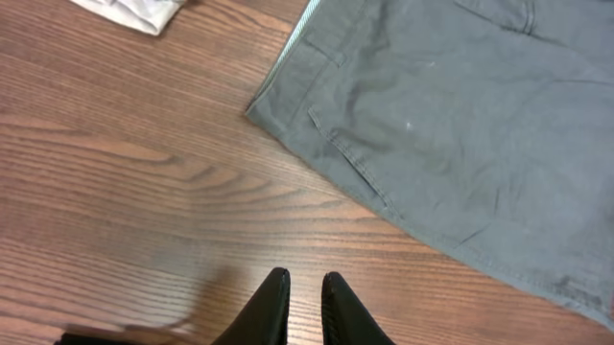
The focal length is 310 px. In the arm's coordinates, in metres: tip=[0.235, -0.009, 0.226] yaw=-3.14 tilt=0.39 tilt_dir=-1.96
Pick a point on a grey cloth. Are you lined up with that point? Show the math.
Grey cloth: at (437, 99)
Going straight down, the gripper lands at: (273, 183)
Offset right in the picture ≈ 0.180 m
Offset up in the picture ≈ 0.092 m
Picture right, in the arm's axes = (cos(yaw), sin(yaw)) = (cos(-3.14), sin(-3.14)) = (-1.000, -0.002)
Picture up, in the arm's axes = (-sin(yaw), cos(yaw)) = (0.002, -1.000)
Move = offset right × picture right + offset up × picture up = 0.180 × (-1.000, -0.002) + 0.092 × (0.002, -1.000) = (-0.180, -0.092) m
Goal = tip + move = (0.235, -0.009) + (-0.180, -0.092) = (0.055, -0.101) m
Distance to move = √((-0.180)² + (-0.092)²) = 0.202 m
Lined up (within 0.02 m)? 0.202 ≥ 0.02, so no
